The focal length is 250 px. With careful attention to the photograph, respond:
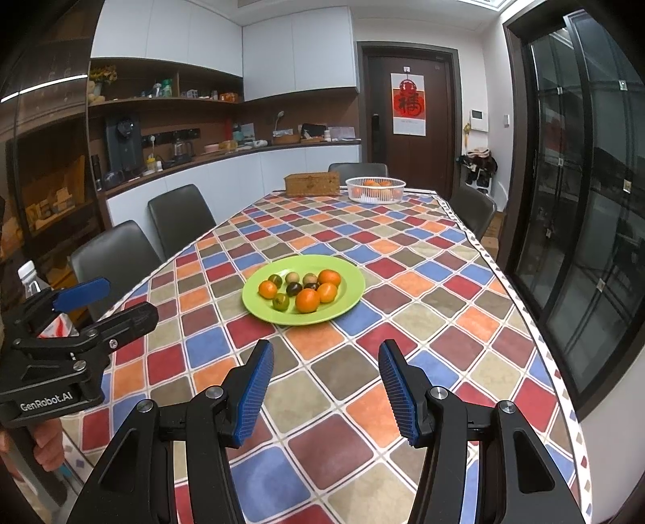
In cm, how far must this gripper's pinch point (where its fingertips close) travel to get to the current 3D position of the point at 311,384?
18.3

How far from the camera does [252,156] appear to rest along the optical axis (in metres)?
1.892

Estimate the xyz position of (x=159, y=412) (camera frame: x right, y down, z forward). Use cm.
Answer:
(-6.0, 4.8, 6.4)

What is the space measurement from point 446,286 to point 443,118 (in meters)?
2.366

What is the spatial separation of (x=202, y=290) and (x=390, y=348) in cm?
47.2

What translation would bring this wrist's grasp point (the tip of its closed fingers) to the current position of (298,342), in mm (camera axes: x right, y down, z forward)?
(-42, 56, 219)

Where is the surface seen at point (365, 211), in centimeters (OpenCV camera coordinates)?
(14.2, -23.8, 86.8)

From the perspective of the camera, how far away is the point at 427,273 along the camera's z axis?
491 millimetres

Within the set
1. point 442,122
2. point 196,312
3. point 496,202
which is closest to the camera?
point 196,312

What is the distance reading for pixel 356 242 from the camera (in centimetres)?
64.0

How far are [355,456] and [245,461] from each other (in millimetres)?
114

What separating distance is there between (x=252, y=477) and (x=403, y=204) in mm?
999

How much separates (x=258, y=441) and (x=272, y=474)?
0.042 metres

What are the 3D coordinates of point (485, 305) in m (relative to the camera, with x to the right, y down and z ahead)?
(0.290, 0.051, 0.384)

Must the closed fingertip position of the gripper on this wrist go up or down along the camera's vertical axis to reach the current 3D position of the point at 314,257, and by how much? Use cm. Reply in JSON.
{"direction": "up", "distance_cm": 7.9}

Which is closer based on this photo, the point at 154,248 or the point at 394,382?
the point at 394,382

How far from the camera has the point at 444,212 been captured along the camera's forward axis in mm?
860

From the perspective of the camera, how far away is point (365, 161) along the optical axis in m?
2.111

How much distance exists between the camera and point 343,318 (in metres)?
0.389

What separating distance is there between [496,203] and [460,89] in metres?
1.149

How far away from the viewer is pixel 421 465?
0.182 meters

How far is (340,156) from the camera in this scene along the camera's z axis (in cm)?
194.3

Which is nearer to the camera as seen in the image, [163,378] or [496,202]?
[163,378]

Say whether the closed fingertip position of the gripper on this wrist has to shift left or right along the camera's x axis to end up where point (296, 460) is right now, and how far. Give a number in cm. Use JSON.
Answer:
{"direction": "left", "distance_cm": 3.1}

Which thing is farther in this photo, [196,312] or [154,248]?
[154,248]

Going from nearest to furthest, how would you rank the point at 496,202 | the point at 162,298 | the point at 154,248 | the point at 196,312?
the point at 196,312, the point at 162,298, the point at 154,248, the point at 496,202

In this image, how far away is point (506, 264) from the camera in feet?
5.669
